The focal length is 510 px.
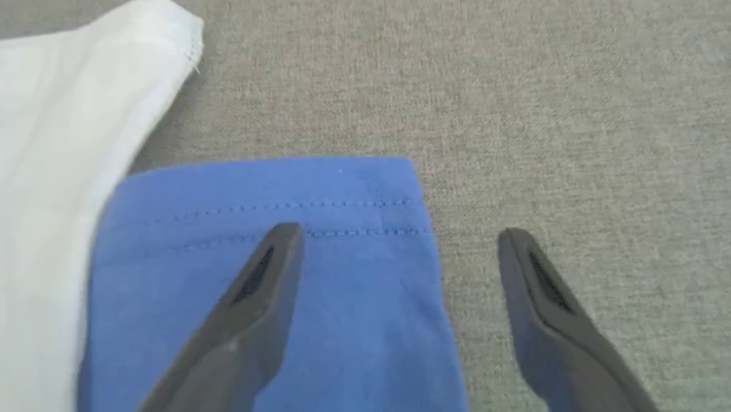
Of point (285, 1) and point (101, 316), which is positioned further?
point (285, 1)

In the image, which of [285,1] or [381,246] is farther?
[285,1]

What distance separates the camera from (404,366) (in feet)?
0.364

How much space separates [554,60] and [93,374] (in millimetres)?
147

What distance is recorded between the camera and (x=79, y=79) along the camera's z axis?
0.510 ft

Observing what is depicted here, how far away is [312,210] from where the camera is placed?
0.123 m

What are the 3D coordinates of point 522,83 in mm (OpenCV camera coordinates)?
(45, -35, 143)

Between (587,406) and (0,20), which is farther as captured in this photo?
(0,20)

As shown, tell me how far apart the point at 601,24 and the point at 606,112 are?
32 mm

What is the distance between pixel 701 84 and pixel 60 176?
0.182 meters

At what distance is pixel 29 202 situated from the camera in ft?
0.465

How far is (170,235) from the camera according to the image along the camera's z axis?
12.5 centimetres

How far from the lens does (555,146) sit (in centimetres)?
13.4

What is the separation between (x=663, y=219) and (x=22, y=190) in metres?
0.174

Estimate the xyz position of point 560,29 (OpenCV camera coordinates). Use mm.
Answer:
(59, -53, 149)

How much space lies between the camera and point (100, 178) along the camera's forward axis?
13.7 centimetres

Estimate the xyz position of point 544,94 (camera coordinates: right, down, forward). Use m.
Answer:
(0.051, -0.032, 0.140)

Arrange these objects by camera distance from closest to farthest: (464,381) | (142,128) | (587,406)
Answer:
(587,406) < (464,381) < (142,128)

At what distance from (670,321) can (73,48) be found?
19.2 centimetres

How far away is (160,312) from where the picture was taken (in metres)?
0.119

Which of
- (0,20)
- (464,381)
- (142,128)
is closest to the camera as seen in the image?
(464,381)

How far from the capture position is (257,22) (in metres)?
0.166
